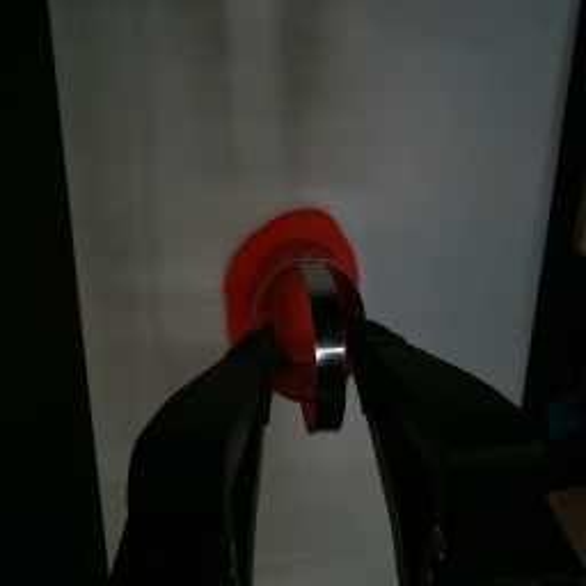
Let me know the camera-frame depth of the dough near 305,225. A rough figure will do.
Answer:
Around 20 cm
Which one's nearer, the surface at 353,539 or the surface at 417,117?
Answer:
The surface at 417,117
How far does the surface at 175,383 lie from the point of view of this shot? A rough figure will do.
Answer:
Around 22 cm
